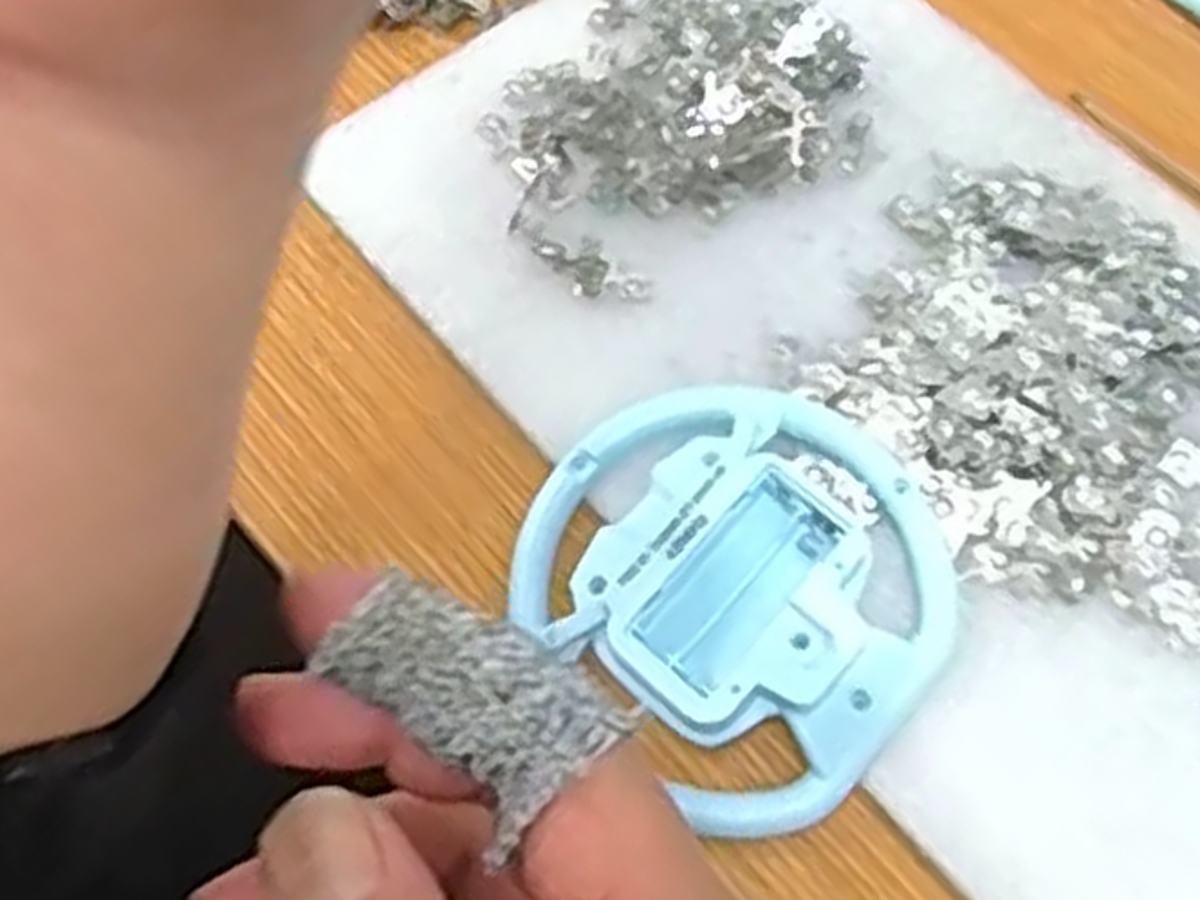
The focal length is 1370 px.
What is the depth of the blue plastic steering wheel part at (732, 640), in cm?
32.3
